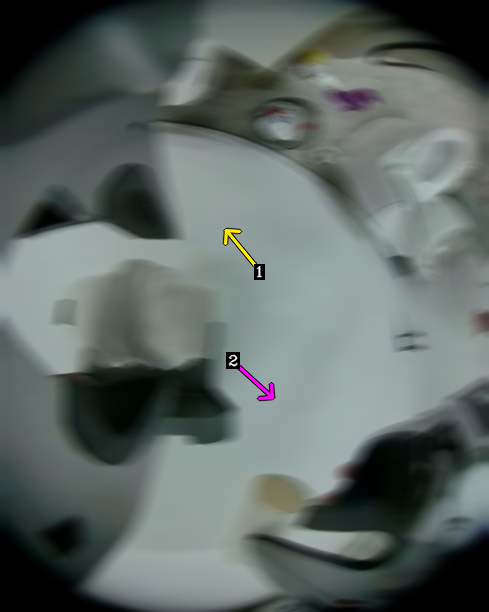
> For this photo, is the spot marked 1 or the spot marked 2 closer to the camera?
the spot marked 2
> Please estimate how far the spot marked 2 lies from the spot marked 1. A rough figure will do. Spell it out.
eleven inches
